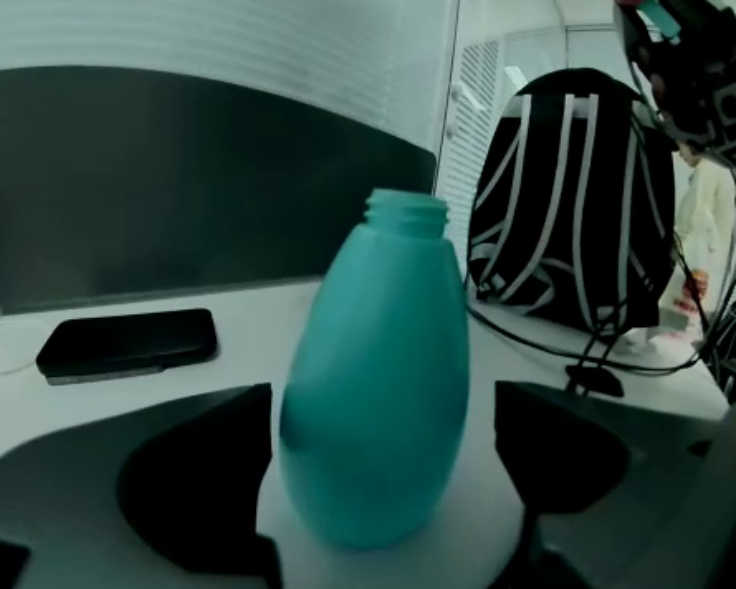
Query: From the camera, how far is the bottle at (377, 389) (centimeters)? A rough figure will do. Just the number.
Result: 6
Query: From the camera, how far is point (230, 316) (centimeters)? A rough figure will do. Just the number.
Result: 26
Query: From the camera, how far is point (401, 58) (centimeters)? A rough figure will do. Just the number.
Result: 36
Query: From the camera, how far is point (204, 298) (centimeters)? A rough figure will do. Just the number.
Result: 28
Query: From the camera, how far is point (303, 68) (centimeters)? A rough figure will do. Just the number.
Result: 28
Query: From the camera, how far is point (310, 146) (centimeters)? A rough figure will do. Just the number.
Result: 29
